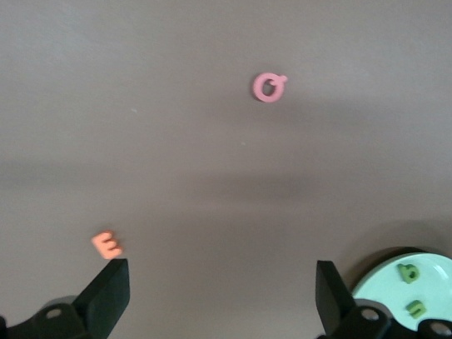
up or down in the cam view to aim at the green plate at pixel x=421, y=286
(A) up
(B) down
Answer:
(B)
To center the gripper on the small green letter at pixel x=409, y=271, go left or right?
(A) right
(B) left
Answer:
(A)
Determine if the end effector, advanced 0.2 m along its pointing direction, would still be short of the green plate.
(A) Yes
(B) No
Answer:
(A)
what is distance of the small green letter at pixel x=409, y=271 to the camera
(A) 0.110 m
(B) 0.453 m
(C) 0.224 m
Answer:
(B)
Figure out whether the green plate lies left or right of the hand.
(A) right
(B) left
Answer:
(A)
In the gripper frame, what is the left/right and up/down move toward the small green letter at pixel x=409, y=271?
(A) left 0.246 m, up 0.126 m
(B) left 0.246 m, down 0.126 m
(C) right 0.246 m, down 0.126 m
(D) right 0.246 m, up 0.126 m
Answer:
(C)
